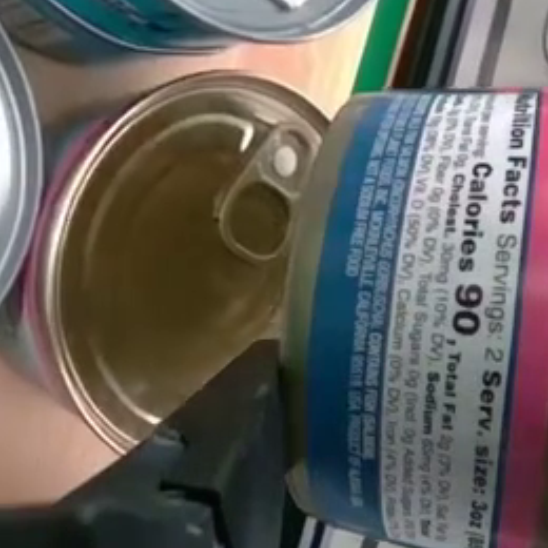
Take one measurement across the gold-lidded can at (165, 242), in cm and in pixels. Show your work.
True span ≈ 7.8 cm
Edges: (108, 445), (214, 72)
Apparent span = √((214 - 108)² + (445 - 72)²) = 388 px
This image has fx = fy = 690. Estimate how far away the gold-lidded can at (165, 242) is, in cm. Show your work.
Distance = focal length · true span / apparent span = 690 · 7.8 / 388 = 13.9 cm
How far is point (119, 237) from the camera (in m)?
0.133
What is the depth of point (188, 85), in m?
0.138
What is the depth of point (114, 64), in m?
0.163
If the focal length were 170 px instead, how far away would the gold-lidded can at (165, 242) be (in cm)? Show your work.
Distance = focal length · true span / apparent span = 170 · 7.8 / 388 = 3.4 cm
